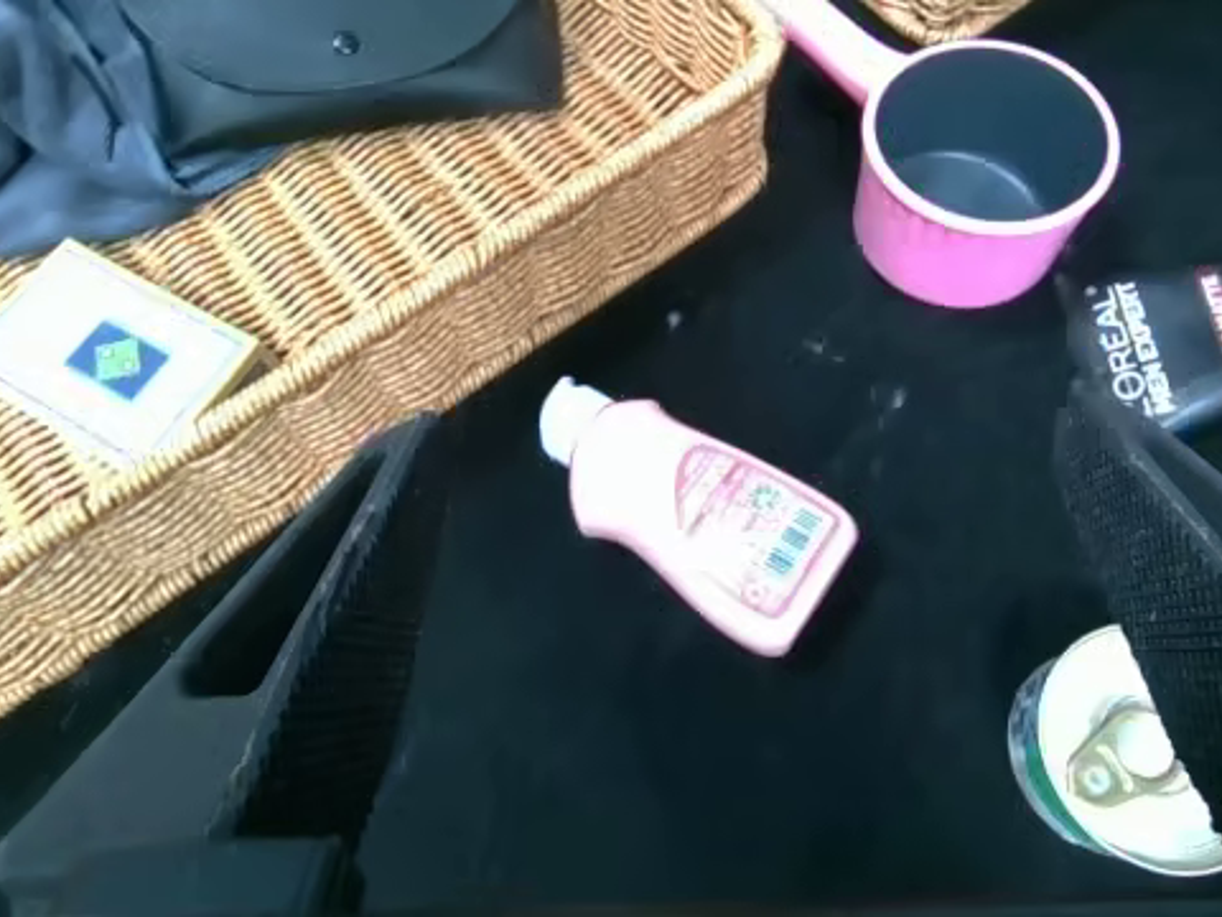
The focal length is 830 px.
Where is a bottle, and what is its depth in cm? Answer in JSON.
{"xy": [742, 536], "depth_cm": 25.7}
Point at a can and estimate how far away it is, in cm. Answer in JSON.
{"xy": [1103, 780], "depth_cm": 22.4}
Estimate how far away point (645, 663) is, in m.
0.272
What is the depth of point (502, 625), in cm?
27.8
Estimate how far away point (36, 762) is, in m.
0.268
